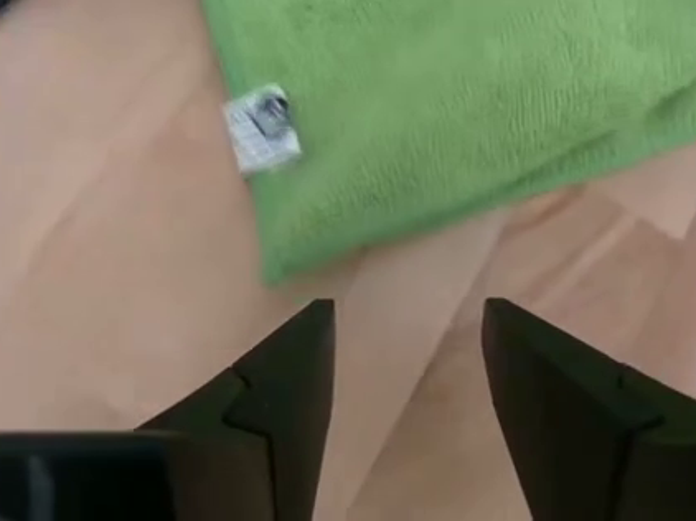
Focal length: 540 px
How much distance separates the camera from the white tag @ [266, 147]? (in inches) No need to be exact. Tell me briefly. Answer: The z-distance from the camera to the white tag @ [266, 147] is 5 inches.
